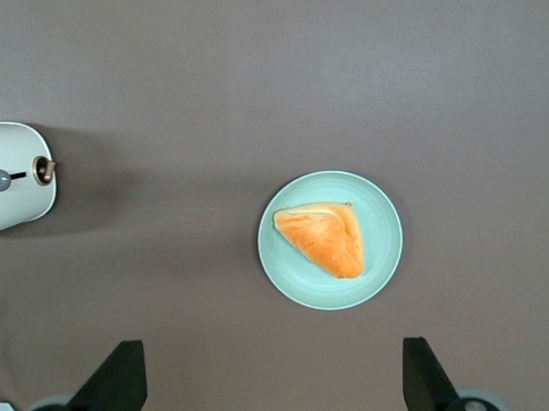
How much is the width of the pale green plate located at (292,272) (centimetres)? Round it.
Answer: 20 centimetres
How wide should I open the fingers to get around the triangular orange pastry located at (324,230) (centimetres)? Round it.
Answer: 10 centimetres
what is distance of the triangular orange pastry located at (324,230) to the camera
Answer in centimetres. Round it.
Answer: 58 centimetres
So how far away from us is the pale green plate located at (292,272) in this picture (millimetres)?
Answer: 622 millimetres
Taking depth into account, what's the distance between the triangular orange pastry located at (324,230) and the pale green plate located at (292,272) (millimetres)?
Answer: 86 millimetres
